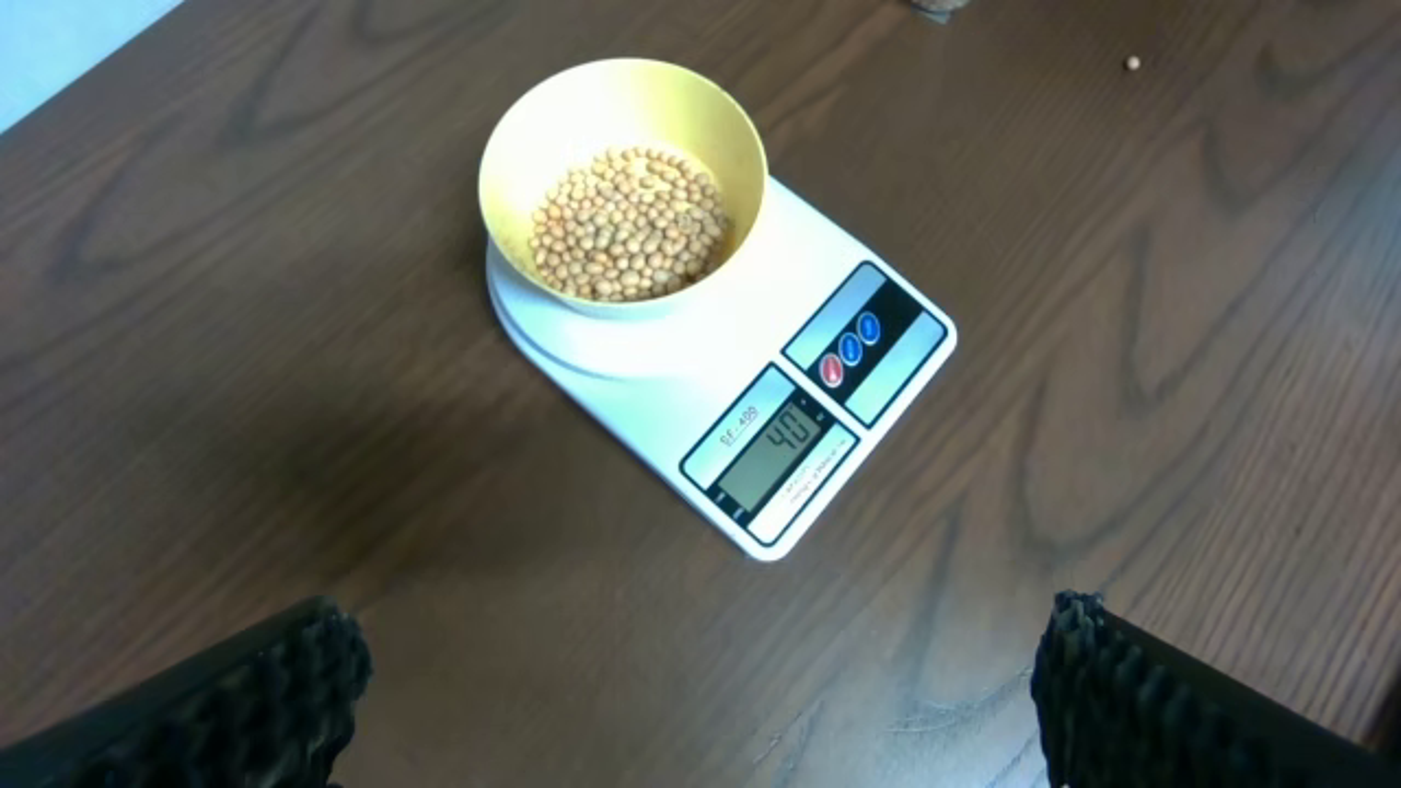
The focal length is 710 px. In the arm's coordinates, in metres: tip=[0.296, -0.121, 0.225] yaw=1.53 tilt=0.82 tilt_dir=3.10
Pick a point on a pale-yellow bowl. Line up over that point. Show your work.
Pale-yellow bowl: pixel (616, 101)
Going straight down, the gripper lands at: (701, 657)
Offset right in the image ~ -0.041 m
Offset up in the image ~ 0.238 m
Image right, in the arm's axes = (cos(yaw), sin(yaw)) = (cos(1.53), sin(1.53)) = (0.041, 0.999)
Image up, in the arm's axes = (-sin(yaw), cos(yaw)) = (-0.999, 0.041)
Move = offset right * image right + offset up * image up = -0.041 * (0.041, 0.999) + 0.238 * (-0.999, 0.041) = (-0.239, -0.031) m
New position = tip + move = (0.296, -0.121) + (-0.239, -0.031) = (0.057, -0.152) m
Length of the move = sqrt((-0.239)**2 + (-0.031)**2) = 0.241 m
Lined up before moving (within 0.02 m)? 0.241 >= 0.02, so no
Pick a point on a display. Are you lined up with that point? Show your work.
Display: pixel (771, 456)
Going straight down, the gripper lands at: (701, 657)
Offset right in the image ~ 0.031 m
Offset up in the image ~ 0.085 m
Image right, in the arm's axes = (cos(yaw), sin(yaw)) = (cos(1.53), sin(1.53)) = (0.041, 0.999)
Image up, in the arm's axes = (-sin(yaw), cos(yaw)) = (-0.999, 0.041)
Move = offset right * image right + offset up * image up = 0.031 * (0.041, 0.999) + 0.085 * (-0.999, 0.041) = (-0.084, 0.034) m
New position = tip + move = (0.296, -0.121) + (-0.084, 0.034) = (0.212, -0.087) m
Length of the move = sqrt((-0.084)**2 + 0.034**2) = 0.091 m
Lined up (within 0.02 m)? 0.091 >= 0.02, so no
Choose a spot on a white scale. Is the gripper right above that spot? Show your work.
White scale: pixel (751, 390)
Going straight down, the gripper lands at: (701, 657)
Offset right in the image ~ 0.022 m
Offset up in the image ~ 0.116 m
Image right, in the arm's axes = (cos(yaw), sin(yaw)) = (cos(1.53), sin(1.53)) = (0.041, 0.999)
Image up, in the arm's axes = (-sin(yaw), cos(yaw)) = (-0.999, 0.041)
Move = offset right * image right + offset up * image up = 0.022 * (0.041, 0.999) + 0.116 * (-0.999, 0.041) = (-0.115, 0.027) m
New position = tip + move = (0.296, -0.121) + (-0.115, 0.027) = (0.181, -0.094) m
Length of the move = sqrt((-0.115)**2 + 0.027**2) = 0.118 m
Lined up (within 0.02 m)? 0.118 >= 0.02, so no
